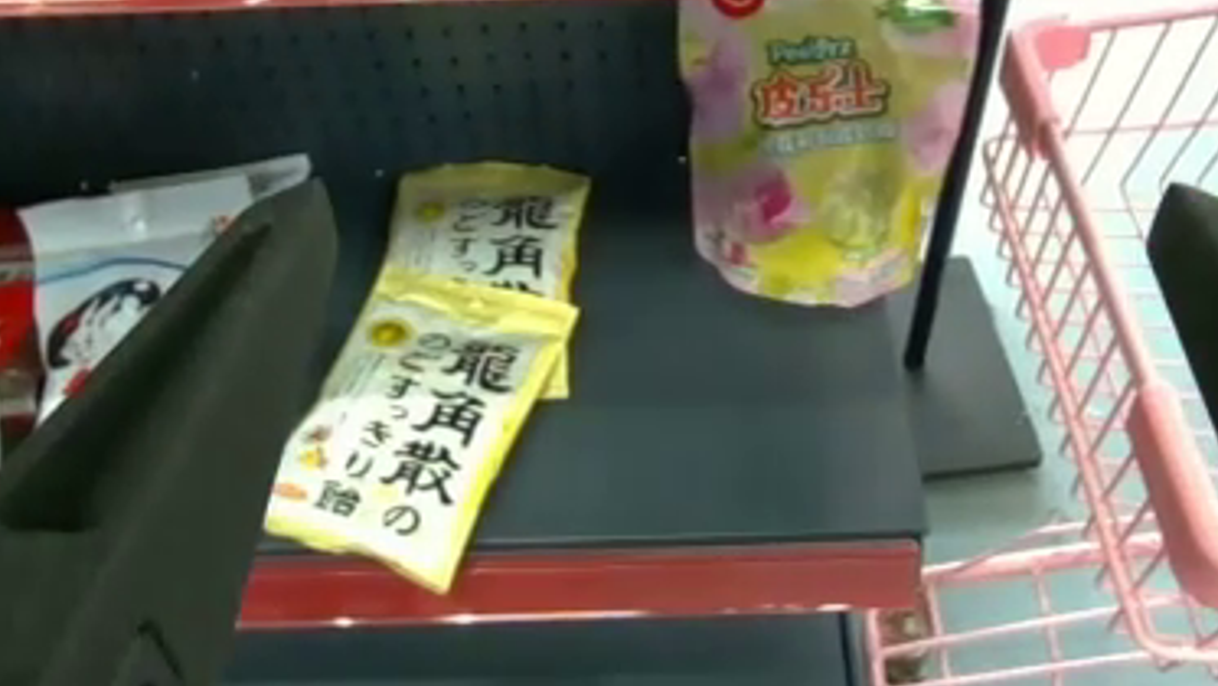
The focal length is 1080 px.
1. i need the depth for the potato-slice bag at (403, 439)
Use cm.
60.7 cm or so.
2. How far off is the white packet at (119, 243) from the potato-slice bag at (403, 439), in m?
The distance is about 0.233 m.
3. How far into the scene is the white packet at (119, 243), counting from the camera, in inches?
26.5 in or so.
